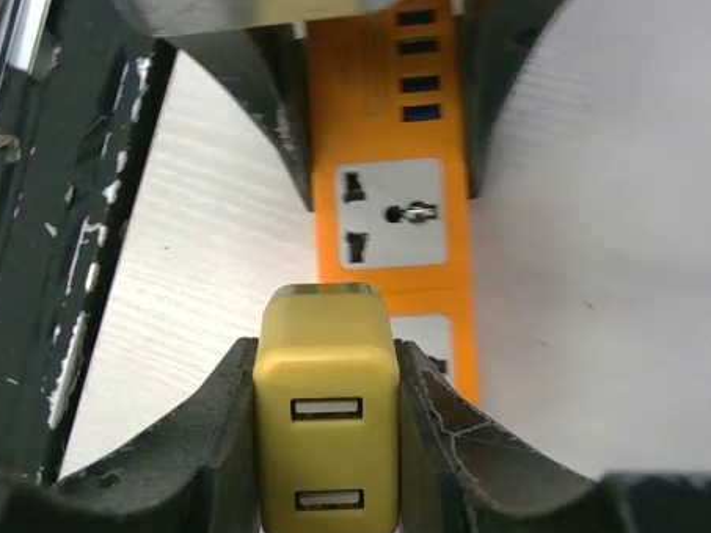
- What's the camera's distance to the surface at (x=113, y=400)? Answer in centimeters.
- 25.8 centimeters or so.
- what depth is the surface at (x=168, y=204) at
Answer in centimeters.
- 25.6 centimeters or so.
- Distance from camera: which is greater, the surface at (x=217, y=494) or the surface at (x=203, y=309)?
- I'd go with the surface at (x=203, y=309).
